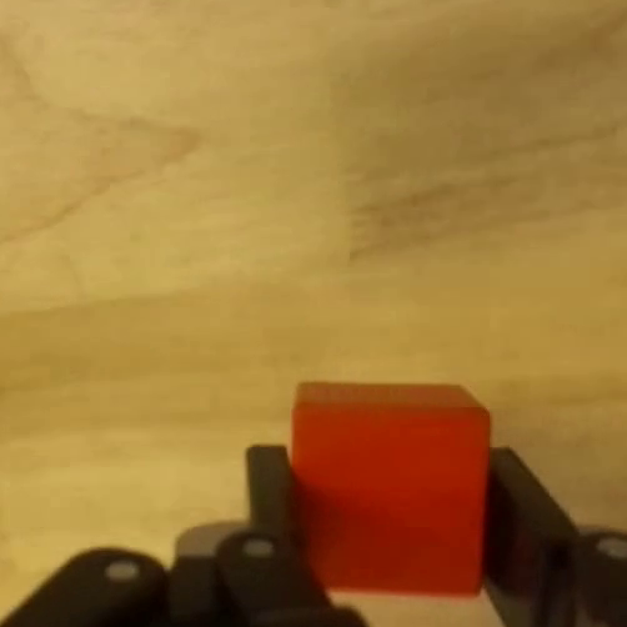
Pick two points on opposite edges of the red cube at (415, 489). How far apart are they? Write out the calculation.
Actual size ≈ 3.1 cm
Opposite edges: (293, 484), (486, 492)
Size in the image = √((486 - 293)² + (492 - 484)²) = 193 px
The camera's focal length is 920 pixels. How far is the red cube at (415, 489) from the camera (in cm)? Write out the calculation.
Distance = focal length × actual size / size in the image = 920 × 3.1 / 193 = 14.8 cm
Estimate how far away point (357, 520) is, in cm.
15.2
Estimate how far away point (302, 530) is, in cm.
15.3
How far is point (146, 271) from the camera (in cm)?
23.5
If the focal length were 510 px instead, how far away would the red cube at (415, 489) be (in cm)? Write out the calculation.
Distance = focal length × actual size / size in the image = 510 × 3.1 / 193 = 8.2 cm
